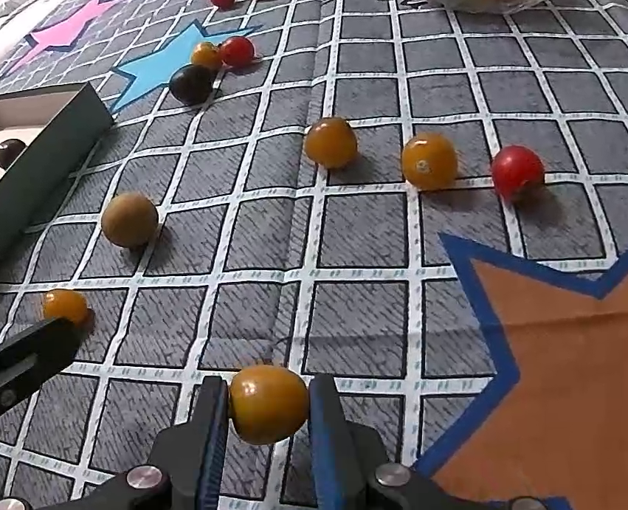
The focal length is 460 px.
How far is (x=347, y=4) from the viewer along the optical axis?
0.30m

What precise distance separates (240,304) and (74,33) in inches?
19.63

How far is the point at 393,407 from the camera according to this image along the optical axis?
13.5 centimetres

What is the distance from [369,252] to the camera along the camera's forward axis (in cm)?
17.1

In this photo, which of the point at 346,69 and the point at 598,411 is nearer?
the point at 598,411

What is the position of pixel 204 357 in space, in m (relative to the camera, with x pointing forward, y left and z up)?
(0.159, 0.040, -0.037)

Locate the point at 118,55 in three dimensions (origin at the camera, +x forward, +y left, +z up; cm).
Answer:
(35.9, 17.3, 18.5)

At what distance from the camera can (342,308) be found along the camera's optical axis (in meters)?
0.16

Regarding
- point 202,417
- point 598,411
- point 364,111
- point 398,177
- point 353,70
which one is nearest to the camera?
point 202,417

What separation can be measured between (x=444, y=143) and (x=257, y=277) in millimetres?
90

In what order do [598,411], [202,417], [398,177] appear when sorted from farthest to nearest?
[398,177] → [598,411] → [202,417]

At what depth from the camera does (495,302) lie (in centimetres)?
14.8

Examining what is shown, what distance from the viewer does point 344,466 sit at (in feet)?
0.27

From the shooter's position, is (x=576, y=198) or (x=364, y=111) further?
(x=364, y=111)

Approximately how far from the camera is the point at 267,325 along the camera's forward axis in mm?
162

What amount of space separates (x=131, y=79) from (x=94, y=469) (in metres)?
0.29

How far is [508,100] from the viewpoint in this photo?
20.7 centimetres

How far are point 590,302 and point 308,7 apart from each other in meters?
0.29

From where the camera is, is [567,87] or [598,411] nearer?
[598,411]

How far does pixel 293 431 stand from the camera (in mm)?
113

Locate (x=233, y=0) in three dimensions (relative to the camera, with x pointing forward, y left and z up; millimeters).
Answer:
(357, 66, 229)

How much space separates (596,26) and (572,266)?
8.05 inches

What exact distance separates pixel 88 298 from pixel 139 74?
0.693ft
